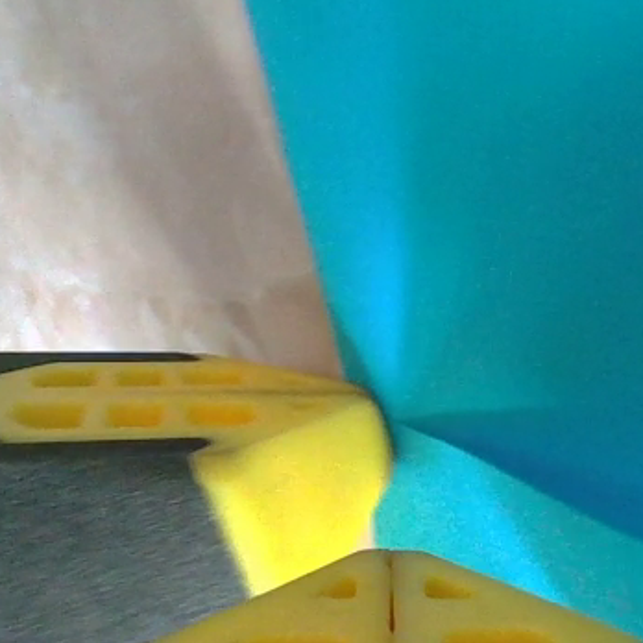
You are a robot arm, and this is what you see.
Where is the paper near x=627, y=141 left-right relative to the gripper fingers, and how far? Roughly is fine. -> right 27 mm
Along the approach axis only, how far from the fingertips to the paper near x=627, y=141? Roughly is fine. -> about 13 mm
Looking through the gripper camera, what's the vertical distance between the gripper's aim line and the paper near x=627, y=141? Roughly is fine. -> up 54 mm
